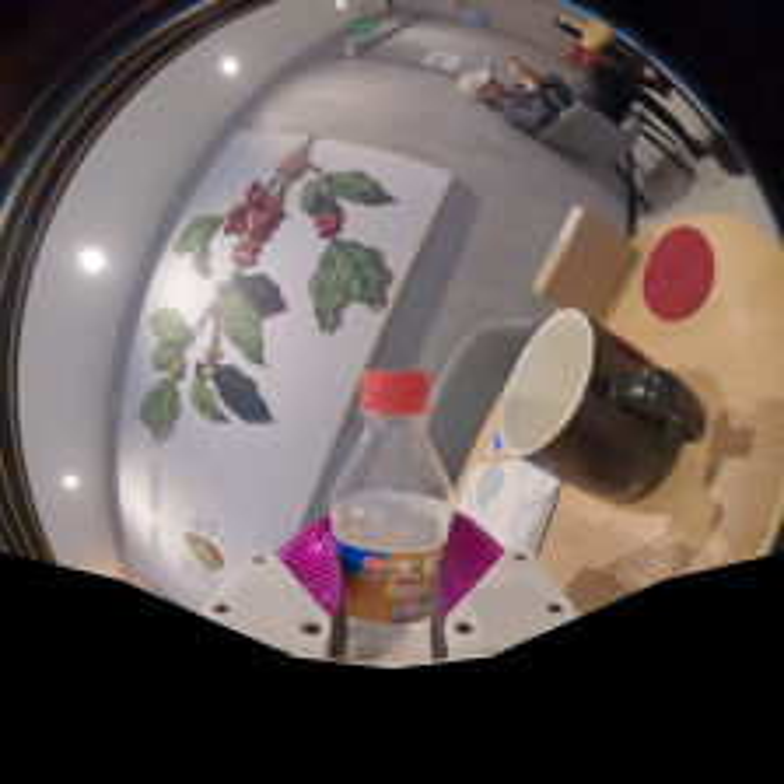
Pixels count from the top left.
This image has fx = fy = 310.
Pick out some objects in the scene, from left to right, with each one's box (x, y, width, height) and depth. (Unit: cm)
gray chair: [427, 318, 112, 165], 101.3 cm
white printed paper: [458, 458, 102, 95], 28.1 cm
black mug: [500, 308, 207, 196], 10.9 cm
brown cardboard box: [532, 206, 105, 116], 22.0 cm

